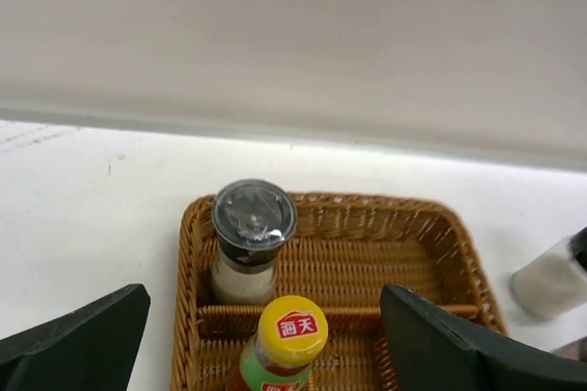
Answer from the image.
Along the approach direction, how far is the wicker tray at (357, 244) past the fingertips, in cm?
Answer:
21.0
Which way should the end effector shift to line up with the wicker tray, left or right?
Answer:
right
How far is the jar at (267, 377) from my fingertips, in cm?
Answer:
8.1
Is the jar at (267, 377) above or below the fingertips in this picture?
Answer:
below
